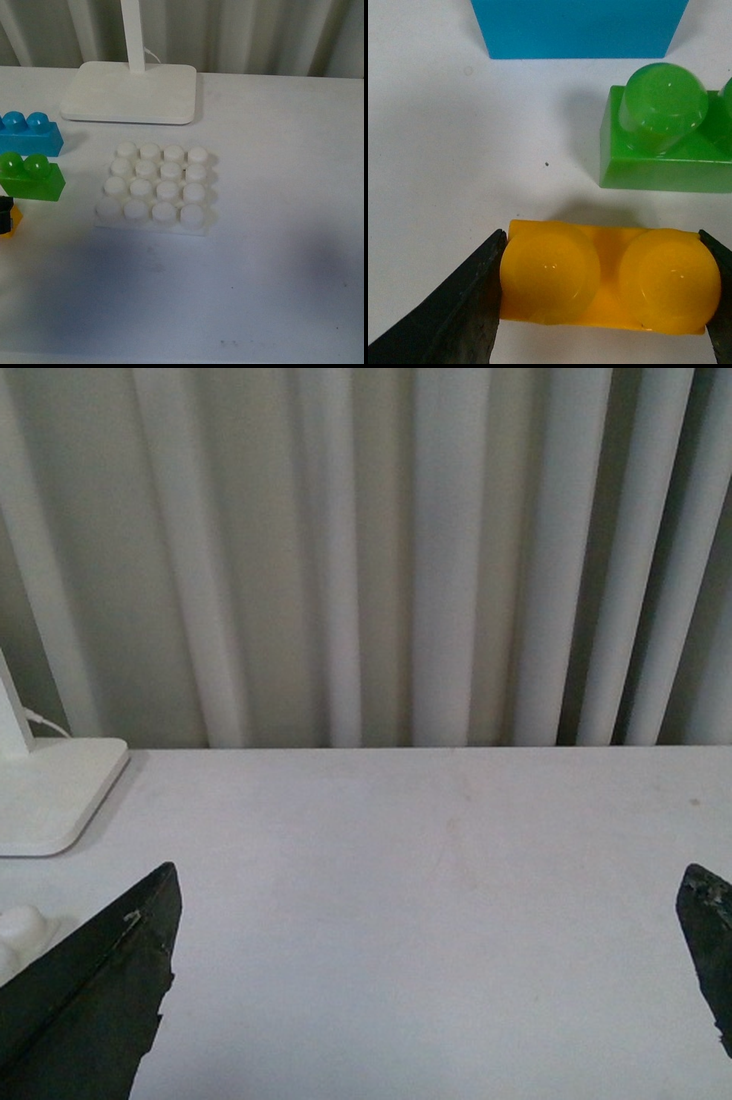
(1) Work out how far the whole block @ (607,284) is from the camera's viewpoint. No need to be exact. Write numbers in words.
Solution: Nine centimetres
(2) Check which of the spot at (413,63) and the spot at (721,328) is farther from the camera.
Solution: The spot at (413,63)
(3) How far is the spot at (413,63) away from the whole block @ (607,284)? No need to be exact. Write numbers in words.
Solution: Fifteen centimetres
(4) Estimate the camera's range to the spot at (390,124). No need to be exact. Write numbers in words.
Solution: Sixteen centimetres
